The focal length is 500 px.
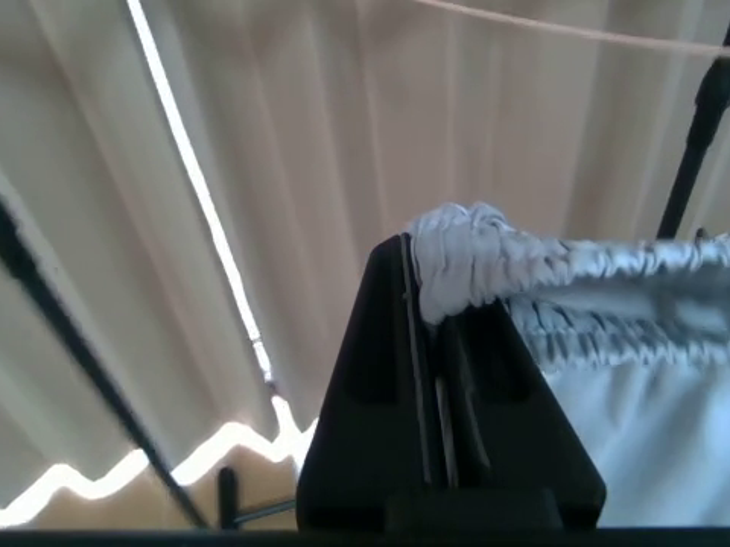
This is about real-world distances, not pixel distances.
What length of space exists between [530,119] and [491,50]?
0.135 meters

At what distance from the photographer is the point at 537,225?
2.972 ft

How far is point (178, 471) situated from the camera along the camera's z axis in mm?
1063

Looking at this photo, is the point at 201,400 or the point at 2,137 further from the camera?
the point at 201,400

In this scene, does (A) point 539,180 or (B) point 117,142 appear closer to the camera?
(B) point 117,142

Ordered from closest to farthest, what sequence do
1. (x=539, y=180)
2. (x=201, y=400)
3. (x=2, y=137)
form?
(x=2, y=137)
(x=539, y=180)
(x=201, y=400)

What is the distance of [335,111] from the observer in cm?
69.3

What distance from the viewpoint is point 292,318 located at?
36.48 inches

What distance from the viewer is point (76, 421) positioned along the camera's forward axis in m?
0.968

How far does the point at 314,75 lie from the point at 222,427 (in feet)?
2.571

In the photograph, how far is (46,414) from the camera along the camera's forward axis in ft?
3.061

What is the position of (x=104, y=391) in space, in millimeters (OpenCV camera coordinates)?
(-305, 137, 579)

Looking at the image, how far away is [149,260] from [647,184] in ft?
2.926

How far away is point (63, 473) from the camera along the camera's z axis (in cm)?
105.2

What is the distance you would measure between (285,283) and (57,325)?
406mm

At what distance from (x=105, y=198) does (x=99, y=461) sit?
2.075ft

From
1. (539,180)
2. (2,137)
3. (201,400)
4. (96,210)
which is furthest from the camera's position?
(201,400)

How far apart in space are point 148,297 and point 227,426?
39.9 centimetres

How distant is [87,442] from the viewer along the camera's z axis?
100.7 centimetres

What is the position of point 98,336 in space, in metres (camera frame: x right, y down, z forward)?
(-0.442, 0.104, 0.821)

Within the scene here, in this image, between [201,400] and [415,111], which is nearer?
[415,111]

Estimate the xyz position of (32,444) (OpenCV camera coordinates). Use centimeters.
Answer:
(-66.4, 34.2, 99.3)

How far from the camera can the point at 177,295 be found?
85.3cm
